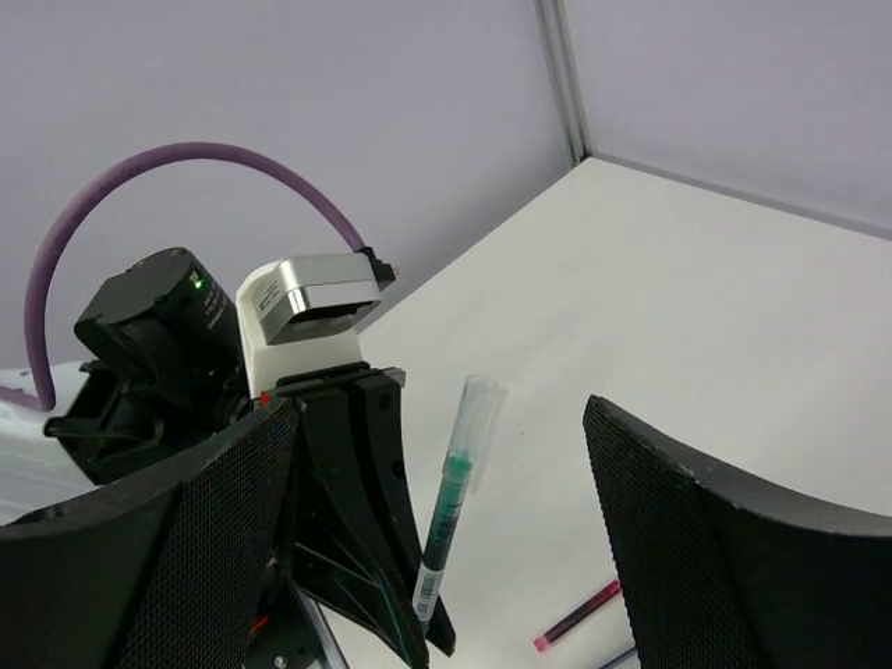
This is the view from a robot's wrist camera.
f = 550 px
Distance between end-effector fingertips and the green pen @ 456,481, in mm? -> 57 millimeters.
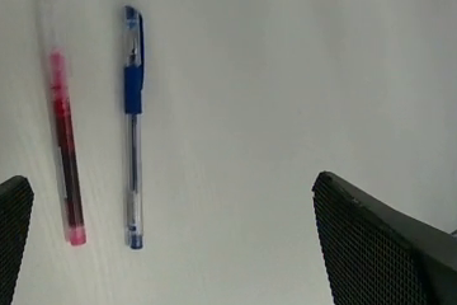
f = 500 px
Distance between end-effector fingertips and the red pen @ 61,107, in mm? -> 153 millimeters.
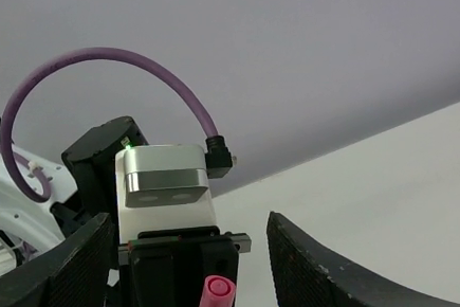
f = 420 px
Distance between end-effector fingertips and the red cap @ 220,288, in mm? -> 30 millimeters.
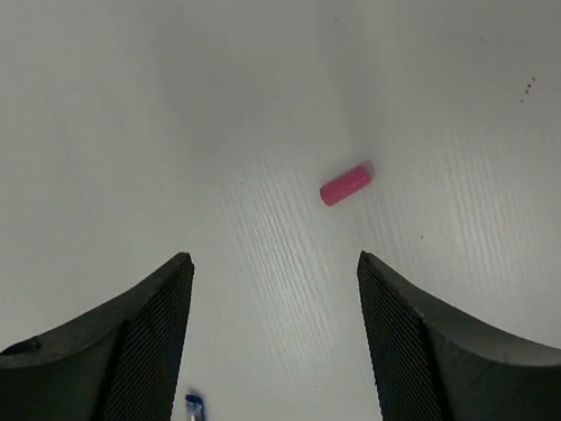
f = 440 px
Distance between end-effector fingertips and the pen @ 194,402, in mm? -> 228 millimeters.
